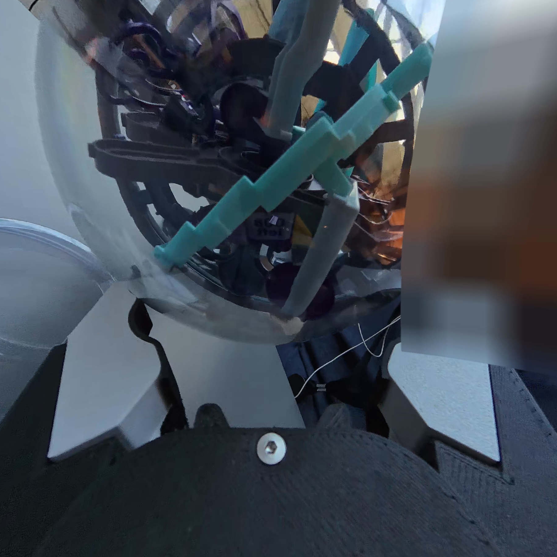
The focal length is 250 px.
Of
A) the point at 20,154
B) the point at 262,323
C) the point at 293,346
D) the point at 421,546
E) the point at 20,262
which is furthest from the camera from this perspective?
the point at 293,346

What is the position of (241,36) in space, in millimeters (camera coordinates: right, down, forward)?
(-9, -62, 63)

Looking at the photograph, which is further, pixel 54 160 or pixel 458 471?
pixel 54 160

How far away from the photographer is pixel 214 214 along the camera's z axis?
8.0cm

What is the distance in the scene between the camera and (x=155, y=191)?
71 millimetres

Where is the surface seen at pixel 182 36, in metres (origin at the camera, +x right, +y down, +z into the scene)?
(-0.025, -0.063, 0.064)

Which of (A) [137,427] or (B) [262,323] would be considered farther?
(B) [262,323]

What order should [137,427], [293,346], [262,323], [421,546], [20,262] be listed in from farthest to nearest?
[293,346]
[20,262]
[262,323]
[137,427]
[421,546]

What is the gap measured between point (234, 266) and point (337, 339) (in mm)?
317

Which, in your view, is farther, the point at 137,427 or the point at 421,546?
the point at 137,427

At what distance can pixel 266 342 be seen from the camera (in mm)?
105

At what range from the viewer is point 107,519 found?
0.042 metres

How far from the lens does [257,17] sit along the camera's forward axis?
0.199 ft

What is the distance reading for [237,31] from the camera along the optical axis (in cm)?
6.3

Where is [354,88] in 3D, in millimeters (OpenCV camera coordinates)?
(19, -49, 63)

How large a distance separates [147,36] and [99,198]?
0.147 feet

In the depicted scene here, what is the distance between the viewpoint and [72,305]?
147 mm

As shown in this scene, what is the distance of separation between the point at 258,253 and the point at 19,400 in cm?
7.3

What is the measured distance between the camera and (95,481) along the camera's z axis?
0.047 m

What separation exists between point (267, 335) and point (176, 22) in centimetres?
9.8

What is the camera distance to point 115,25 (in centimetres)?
6.2

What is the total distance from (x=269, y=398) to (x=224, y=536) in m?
0.240

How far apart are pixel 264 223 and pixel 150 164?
3.4 centimetres
